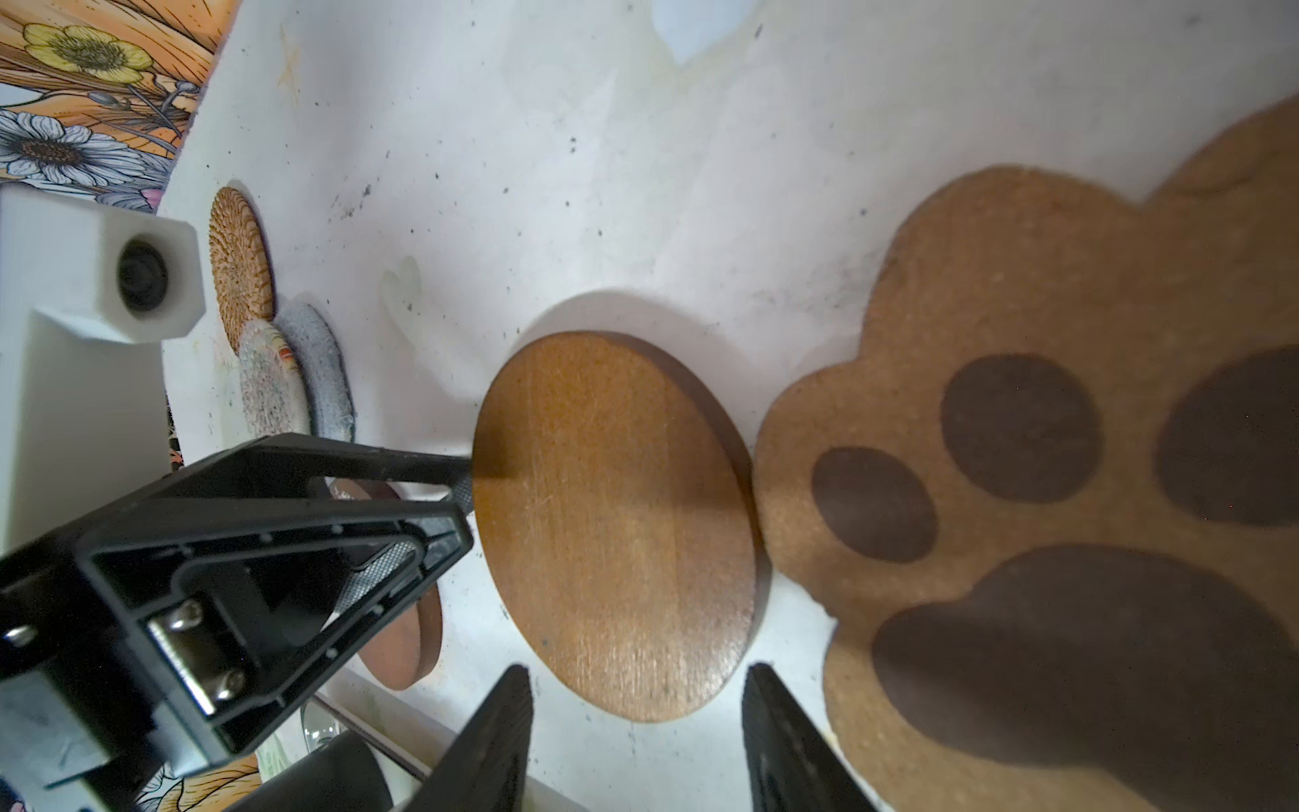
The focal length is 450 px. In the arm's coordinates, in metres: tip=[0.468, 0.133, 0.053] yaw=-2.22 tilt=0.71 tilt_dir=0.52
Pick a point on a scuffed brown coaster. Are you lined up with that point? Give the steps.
Scuffed brown coaster: at (1026, 486)
Spot straight below the gripper: (698, 623)
Gap right in the picture ≈ 0.059 m
Gap up in the picture ≈ 0.045 m
Picture right, in the arm's axes = (cos(yaw), sin(yaw)) = (cos(-2.22), sin(-2.22)) = (-0.605, -0.797)
Picture up, in the arm's axes = (-sin(yaw), cos(yaw)) = (0.797, -0.605)
Move = gap right · picture right + gap up · picture up = 0.059 · (-0.605, -0.797) + 0.045 · (0.797, -0.605) = (0.000, -0.074) m
Target = tip + move = (0.468, 0.133) + (0.000, -0.074) = (0.468, 0.059) m
Length of the move = √(0.000² + (-0.074)²) = 0.074 m
Lined up (within 0.02 m)? 0.074 ≥ 0.02, so no
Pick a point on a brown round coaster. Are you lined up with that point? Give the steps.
Brown round coaster: at (611, 461)
Spot straight below the gripper: (698, 623)
Gap right in the picture ≈ -0.027 m
Gap up in the picture ≈ 0.035 m
Picture right, in the arm's axes = (cos(yaw), sin(yaw)) = (cos(-2.22), sin(-2.22)) = (-0.605, -0.797)
Picture up, in the arm's axes = (-sin(yaw), cos(yaw)) = (0.797, -0.605)
Move = gap right · picture right + gap up · picture up = -0.027 · (-0.605, -0.797) + 0.035 · (0.797, -0.605) = (0.044, 0.000) m
Target = tip + move = (0.468, 0.133) + (0.044, 0.000) = (0.512, 0.133) m
Length of the move = √(0.044² + 0.000²) = 0.044 m
Lined up (within 0.02 m)? 0.044 ≥ 0.02, so no
